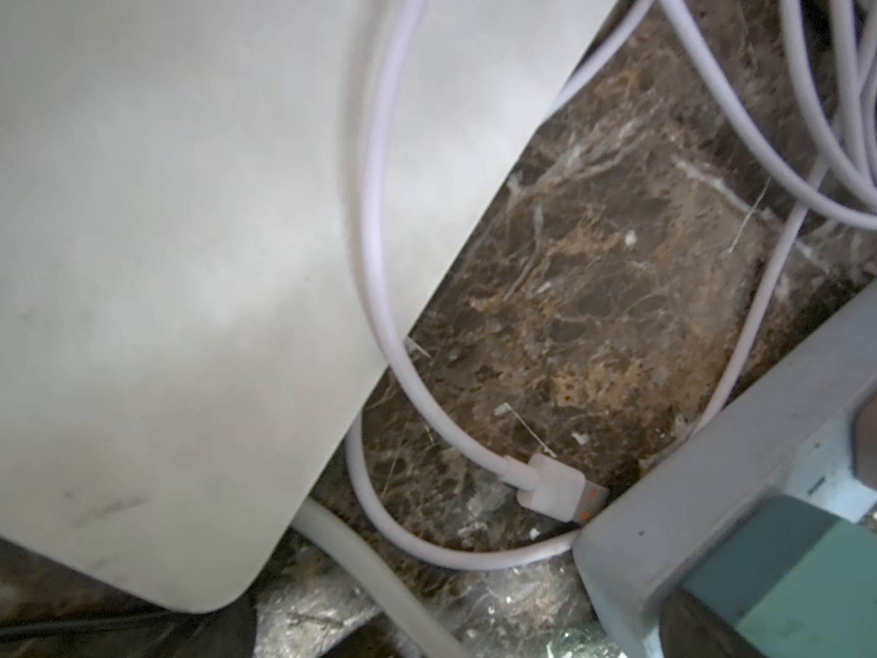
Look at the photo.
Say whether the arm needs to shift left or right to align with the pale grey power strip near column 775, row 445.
Right
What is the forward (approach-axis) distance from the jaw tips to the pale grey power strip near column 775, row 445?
Approximately 3cm
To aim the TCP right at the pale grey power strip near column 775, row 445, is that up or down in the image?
Up
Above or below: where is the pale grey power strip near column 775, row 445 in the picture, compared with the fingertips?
Above
